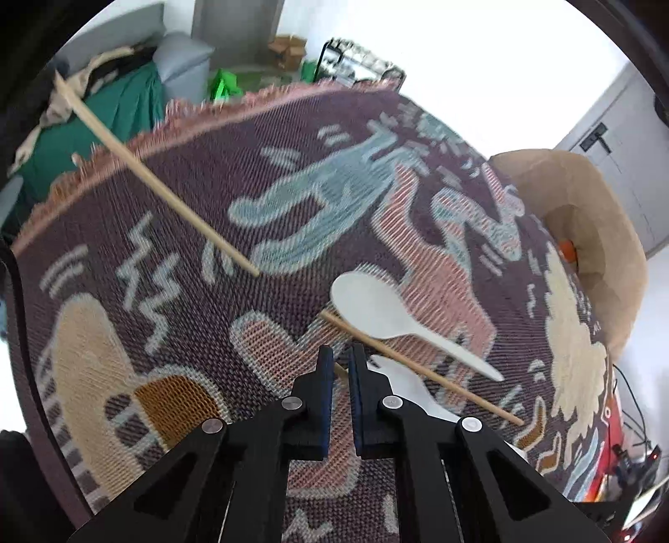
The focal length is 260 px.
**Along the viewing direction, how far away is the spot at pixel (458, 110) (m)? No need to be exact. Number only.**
1.19

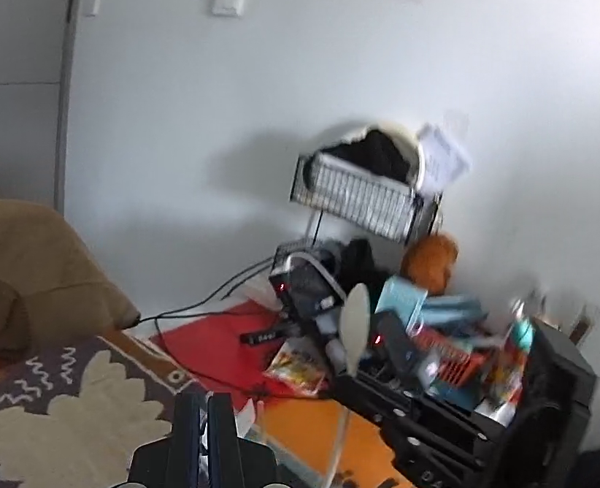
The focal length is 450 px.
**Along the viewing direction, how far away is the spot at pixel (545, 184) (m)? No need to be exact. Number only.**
0.73

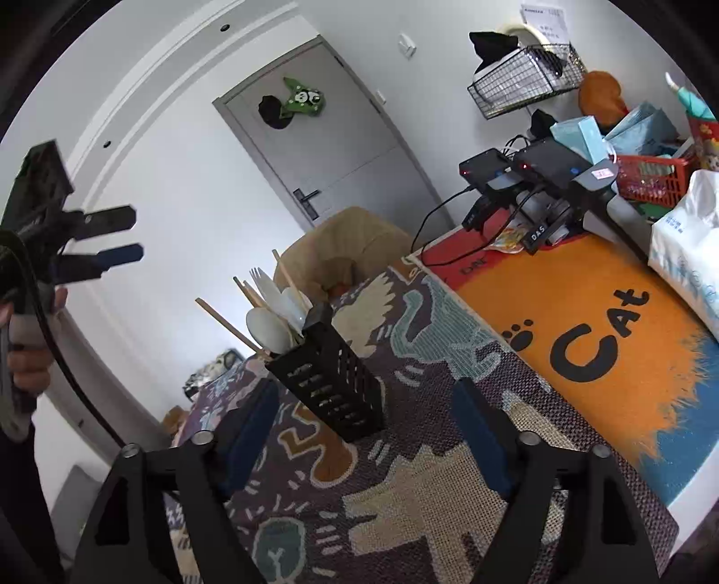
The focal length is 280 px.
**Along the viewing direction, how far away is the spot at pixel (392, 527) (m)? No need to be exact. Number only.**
0.16

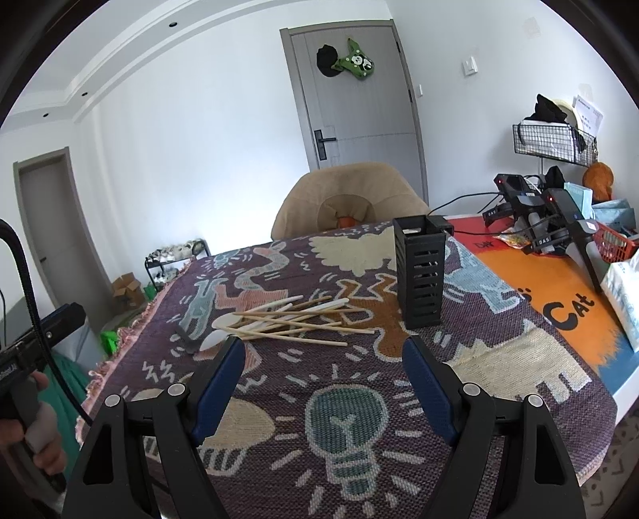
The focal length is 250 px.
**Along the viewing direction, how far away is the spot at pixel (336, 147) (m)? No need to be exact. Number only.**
1.61

